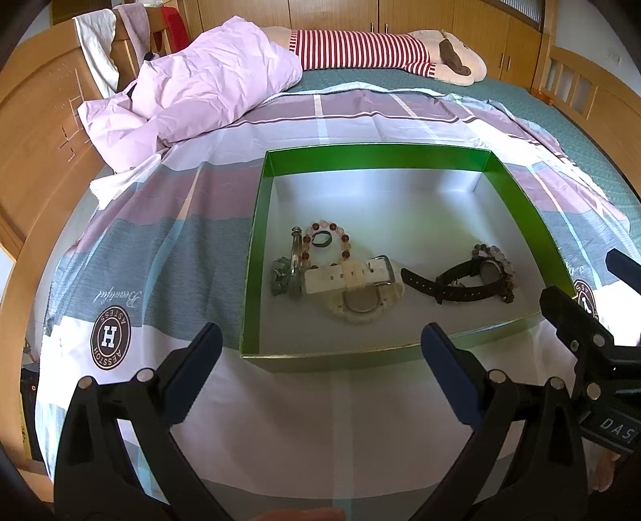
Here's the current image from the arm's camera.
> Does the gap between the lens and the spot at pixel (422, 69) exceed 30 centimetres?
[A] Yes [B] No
[A] Yes
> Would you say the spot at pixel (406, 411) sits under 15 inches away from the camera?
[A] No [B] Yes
[B] Yes
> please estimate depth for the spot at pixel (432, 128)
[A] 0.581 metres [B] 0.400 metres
[B] 0.400 metres
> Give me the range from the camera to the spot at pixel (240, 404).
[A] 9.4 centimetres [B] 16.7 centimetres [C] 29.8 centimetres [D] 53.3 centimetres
[B] 16.7 centimetres
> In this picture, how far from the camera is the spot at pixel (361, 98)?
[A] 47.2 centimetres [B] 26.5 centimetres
[A] 47.2 centimetres
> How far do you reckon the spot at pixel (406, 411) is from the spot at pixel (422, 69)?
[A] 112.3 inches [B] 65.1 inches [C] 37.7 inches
[C] 37.7 inches
